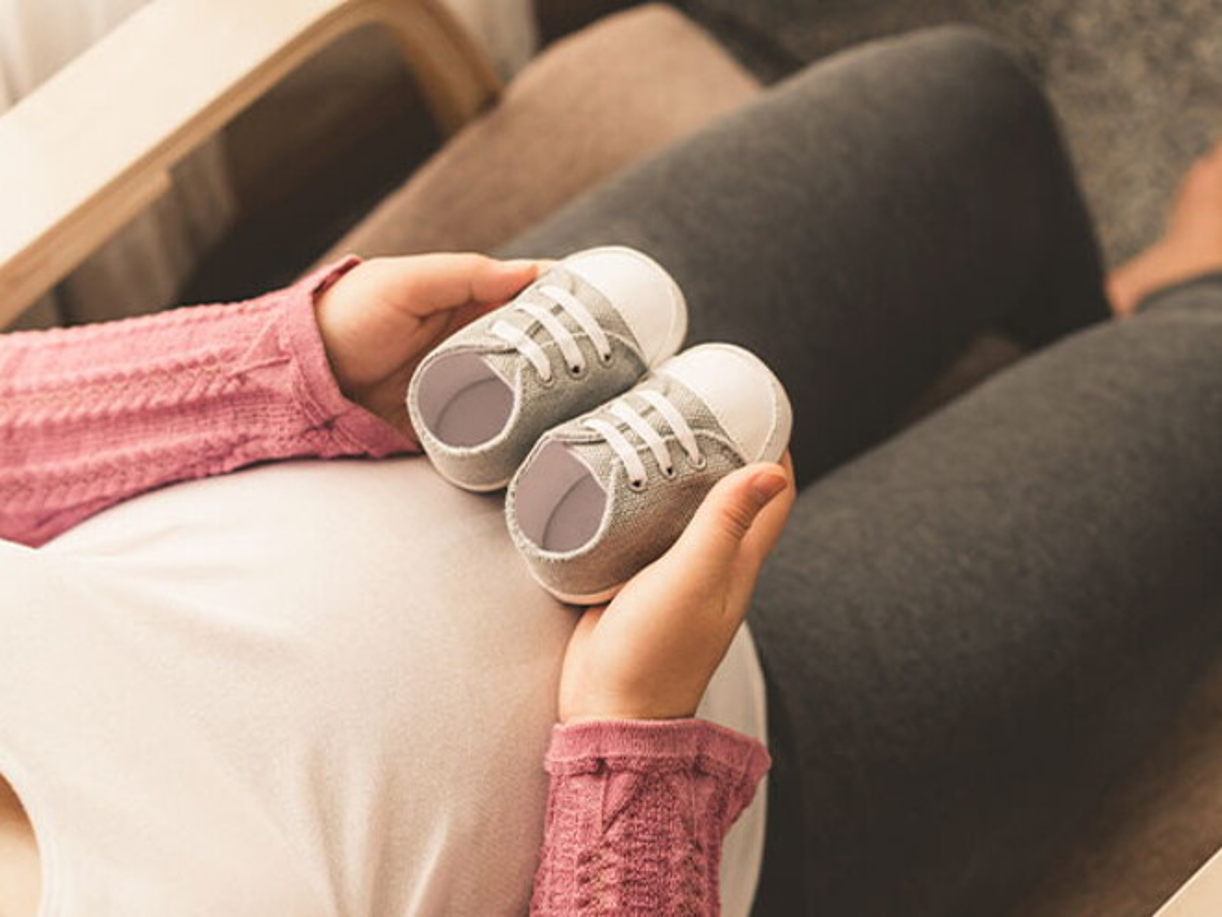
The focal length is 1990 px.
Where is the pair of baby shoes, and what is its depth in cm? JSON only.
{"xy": [593, 417], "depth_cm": 73.0}
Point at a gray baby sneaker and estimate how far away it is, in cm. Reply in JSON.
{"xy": [643, 467], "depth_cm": 71.5}
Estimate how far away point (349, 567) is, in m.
0.720
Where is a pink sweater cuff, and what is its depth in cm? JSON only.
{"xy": [656, 747], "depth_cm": 69.4}
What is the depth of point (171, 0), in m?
0.859
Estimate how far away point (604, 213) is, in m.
0.890
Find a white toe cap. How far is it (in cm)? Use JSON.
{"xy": [737, 397], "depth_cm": 73.3}
